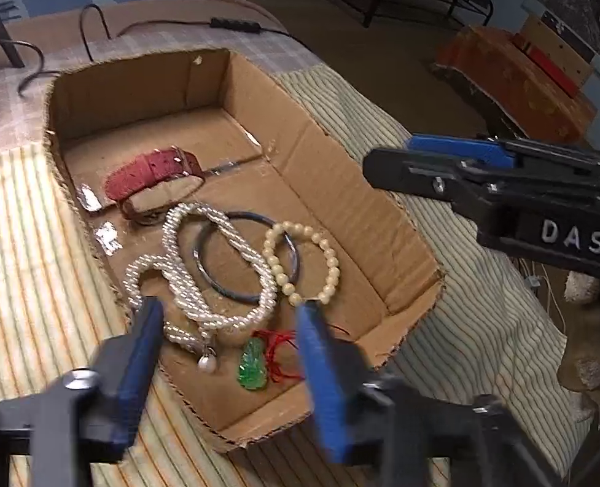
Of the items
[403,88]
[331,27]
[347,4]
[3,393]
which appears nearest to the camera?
[3,393]

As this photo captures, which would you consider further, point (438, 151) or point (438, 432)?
point (438, 151)

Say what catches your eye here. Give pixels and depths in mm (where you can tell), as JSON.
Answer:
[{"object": "cream bead bracelet", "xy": [304, 261]}, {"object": "shallow cardboard box", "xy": [350, 218], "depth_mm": 273}, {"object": "green pendant", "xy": [253, 365], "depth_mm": 205}, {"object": "red watch strap", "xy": [153, 181], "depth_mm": 195}, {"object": "long white pearl necklace", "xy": [190, 279]}, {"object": "dark bangle", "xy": [227, 255]}]

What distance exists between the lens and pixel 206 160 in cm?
28.3

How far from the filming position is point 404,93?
1.283 metres

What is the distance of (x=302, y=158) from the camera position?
0.286 metres

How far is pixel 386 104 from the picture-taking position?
1.183 metres

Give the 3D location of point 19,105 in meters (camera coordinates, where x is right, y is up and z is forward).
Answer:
(-0.249, 0.123, 0.256)

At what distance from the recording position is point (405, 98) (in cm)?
125.8

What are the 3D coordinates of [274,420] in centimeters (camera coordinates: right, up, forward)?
(-0.9, -8.5, 16.7)

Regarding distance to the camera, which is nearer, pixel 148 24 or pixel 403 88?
pixel 148 24

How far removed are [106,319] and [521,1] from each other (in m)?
3.465

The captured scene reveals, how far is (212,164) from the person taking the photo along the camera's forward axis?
283mm

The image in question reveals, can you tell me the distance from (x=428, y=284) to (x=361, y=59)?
1.328m

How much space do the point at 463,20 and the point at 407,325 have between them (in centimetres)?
332.9

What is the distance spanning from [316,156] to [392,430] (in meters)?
0.233

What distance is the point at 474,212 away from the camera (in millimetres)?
116

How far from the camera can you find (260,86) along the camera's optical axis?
11.39 inches
